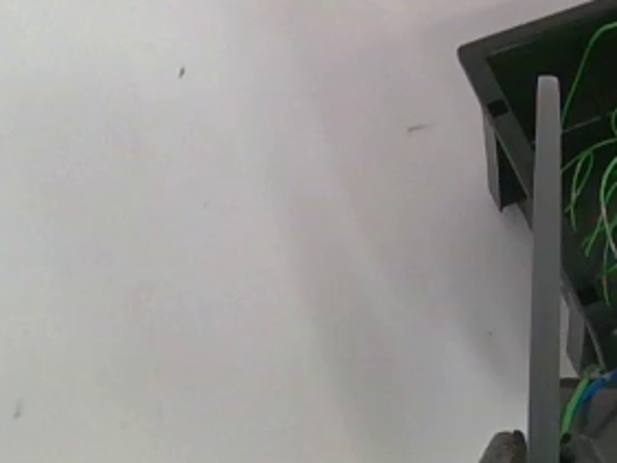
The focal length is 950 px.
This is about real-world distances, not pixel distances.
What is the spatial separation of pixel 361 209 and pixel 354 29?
10.6cm

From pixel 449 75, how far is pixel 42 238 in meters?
0.211

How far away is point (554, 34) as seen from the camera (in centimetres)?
39.2

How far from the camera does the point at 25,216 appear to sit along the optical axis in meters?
0.503

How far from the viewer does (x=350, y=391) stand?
0.426 m

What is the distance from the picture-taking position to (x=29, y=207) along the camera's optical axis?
50.5 centimetres

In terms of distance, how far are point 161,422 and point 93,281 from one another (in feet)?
0.260

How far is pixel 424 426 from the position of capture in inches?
16.18

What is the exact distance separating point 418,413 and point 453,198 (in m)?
0.109

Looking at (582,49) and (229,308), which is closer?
(582,49)

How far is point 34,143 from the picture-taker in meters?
0.522

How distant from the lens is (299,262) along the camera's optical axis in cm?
46.1

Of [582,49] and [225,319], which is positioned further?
[225,319]

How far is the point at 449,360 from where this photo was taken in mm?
423

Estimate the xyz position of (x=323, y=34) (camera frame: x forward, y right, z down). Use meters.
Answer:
(0.519, 0.011, -0.102)

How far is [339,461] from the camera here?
41.3 centimetres

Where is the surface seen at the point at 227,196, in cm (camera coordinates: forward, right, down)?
(48.6, -3.6, -1.6)

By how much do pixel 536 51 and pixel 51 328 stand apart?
253 mm

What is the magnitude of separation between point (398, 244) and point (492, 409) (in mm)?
93

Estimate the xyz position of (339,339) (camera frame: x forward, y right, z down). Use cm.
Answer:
(43.9, 1.5, 4.9)
